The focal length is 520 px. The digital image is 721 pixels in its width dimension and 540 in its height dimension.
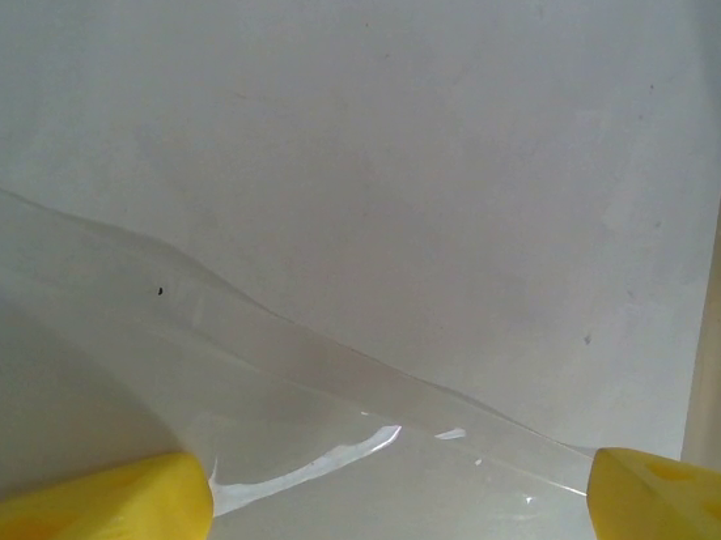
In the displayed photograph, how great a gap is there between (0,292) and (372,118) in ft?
0.209

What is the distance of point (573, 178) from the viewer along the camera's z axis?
120 mm

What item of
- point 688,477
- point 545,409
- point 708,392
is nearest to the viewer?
point 688,477

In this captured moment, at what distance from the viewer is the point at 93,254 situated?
0.252 feet

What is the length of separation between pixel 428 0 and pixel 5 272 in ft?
0.270

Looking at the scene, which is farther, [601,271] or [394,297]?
[601,271]

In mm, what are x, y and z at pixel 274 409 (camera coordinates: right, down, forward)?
(-16, 26, 94)

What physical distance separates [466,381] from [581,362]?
0.127ft

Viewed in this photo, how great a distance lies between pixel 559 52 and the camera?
4.39 inches

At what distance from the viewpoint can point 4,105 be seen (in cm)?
7.0

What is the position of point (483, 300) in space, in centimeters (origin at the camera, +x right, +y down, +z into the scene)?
(2.7, 0.7, 11.2)

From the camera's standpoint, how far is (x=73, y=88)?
7.3 cm

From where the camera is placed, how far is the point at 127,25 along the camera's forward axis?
0.244ft

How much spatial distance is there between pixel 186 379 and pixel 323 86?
0.054m

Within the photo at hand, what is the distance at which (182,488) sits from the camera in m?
0.086

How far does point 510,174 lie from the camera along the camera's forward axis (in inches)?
4.35

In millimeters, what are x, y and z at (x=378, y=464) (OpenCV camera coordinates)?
(4, 41, 107)

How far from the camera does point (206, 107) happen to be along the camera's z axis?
8.1cm

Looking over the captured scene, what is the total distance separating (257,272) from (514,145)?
0.201ft

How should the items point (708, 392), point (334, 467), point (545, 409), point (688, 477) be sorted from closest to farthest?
point (688, 477), point (334, 467), point (545, 409), point (708, 392)

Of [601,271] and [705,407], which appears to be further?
[705,407]

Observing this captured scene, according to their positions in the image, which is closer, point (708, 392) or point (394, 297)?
point (394, 297)

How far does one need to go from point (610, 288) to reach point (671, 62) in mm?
60
